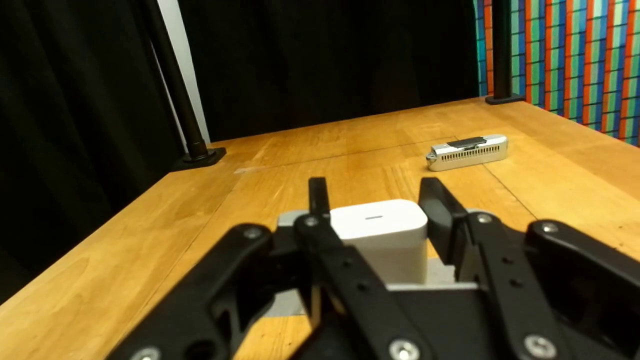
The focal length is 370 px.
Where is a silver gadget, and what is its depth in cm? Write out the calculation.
Location: (470, 152)
Endpoints: (427, 160), (507, 145)
Size in the image = √((507 - 427)² + (160 - 145)²) = 81 px
True size ≈ 9.0 cm
Depth = focal length · true size / size in the image = 370 · 9.0 / 81 = 41.1 cm
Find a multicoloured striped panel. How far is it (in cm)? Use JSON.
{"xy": [594, 60], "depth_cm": 82.1}
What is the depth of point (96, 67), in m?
0.541
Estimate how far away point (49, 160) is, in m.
0.510
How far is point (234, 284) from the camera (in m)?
0.095
